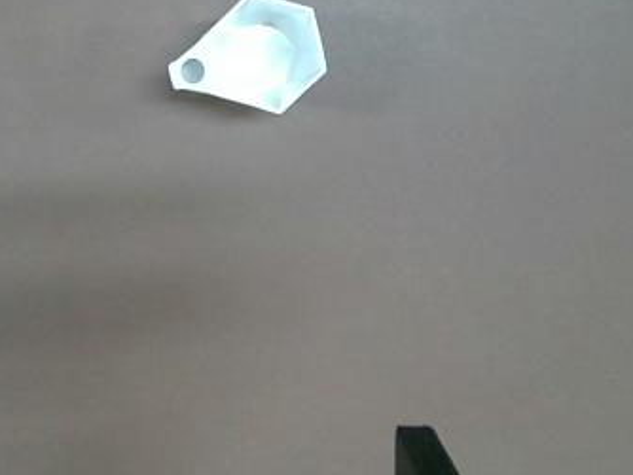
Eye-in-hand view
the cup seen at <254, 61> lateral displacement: 3cm to the right
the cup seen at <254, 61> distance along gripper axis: 40cm
